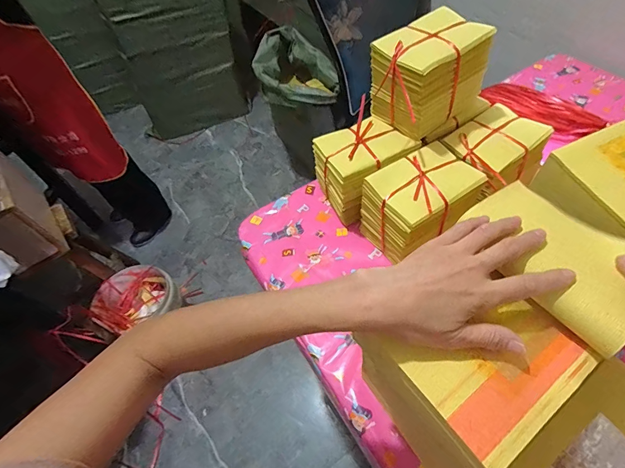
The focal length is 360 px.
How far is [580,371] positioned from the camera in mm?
267

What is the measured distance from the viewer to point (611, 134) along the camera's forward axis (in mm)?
373

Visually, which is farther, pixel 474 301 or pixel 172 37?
pixel 172 37

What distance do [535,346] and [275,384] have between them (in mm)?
1118

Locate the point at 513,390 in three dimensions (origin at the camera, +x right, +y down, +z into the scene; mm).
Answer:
(159, 124, 268)

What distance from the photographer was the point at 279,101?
1388 mm

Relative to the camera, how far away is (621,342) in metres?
0.25

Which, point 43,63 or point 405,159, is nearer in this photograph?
point 405,159

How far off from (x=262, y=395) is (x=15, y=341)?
0.77 metres

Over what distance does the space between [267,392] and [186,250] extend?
2.400ft

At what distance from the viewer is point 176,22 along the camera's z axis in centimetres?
168.7

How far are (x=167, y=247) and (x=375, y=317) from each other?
1.57 metres

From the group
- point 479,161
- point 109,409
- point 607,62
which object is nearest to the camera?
point 109,409

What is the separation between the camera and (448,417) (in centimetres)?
26.1

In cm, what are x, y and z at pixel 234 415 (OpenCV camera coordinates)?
(-25.3, 60.2, 123.1)

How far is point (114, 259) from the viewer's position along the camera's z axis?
1.53m

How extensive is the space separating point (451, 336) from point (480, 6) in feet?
3.74

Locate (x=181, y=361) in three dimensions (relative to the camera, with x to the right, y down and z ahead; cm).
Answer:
(-10.9, 10.8, 31.9)

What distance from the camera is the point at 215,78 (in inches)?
77.92

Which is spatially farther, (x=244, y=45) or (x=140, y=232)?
(x=244, y=45)

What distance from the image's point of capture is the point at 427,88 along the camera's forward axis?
1.721 ft

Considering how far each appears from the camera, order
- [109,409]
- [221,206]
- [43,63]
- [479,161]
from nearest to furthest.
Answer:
[109,409] → [479,161] → [43,63] → [221,206]

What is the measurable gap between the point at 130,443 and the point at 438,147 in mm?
1300
